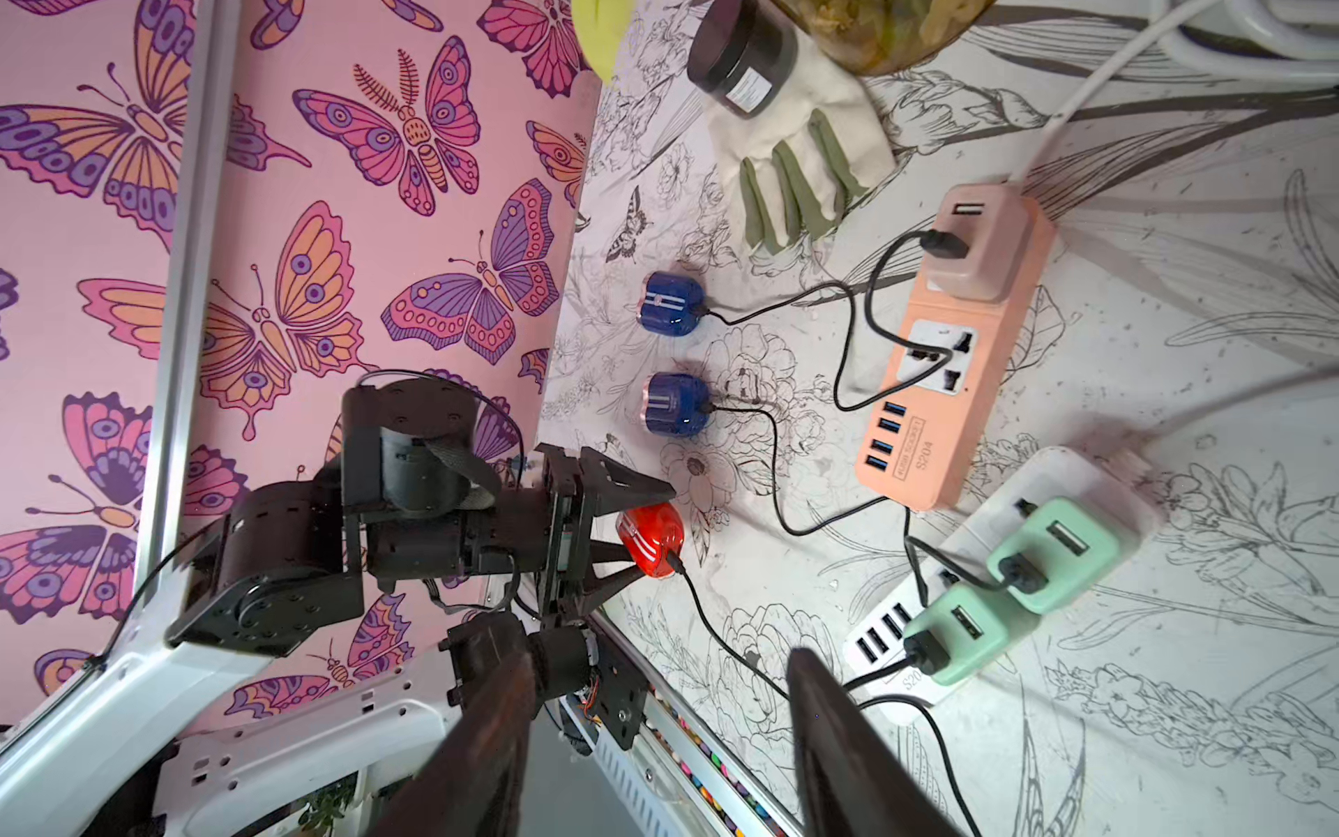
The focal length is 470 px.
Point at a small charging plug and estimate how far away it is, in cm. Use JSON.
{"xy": [973, 245], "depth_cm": 20.6}
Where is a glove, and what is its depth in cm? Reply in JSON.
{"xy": [802, 158], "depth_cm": 36.2}
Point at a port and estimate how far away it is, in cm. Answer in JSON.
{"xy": [1057, 530], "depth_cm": 17.8}
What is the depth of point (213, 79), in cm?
47.1
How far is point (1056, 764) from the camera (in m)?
0.23
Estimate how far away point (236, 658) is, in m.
0.26
